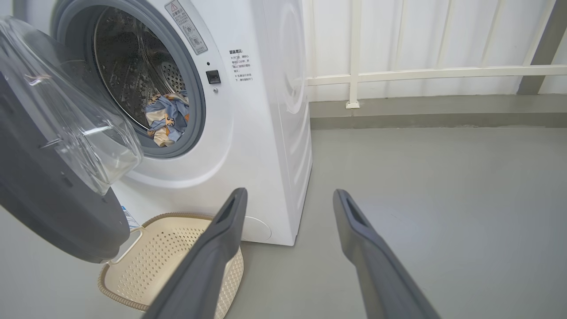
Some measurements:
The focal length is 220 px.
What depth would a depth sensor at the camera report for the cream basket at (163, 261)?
The depth is 57.3 cm.
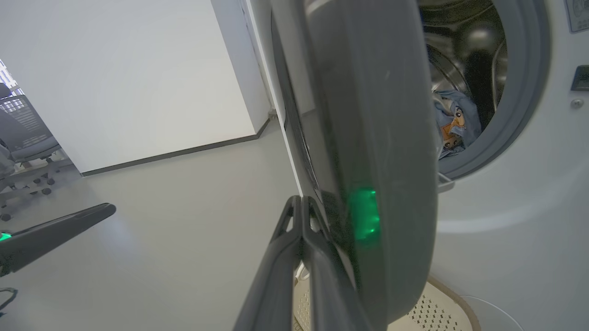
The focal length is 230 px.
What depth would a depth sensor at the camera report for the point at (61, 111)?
The depth is 160.1 cm.
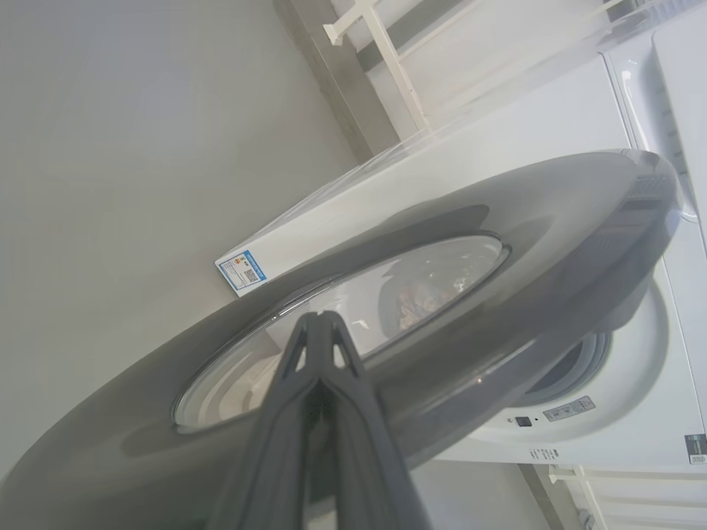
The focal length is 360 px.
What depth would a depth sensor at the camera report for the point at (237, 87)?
The depth is 86.8 cm.
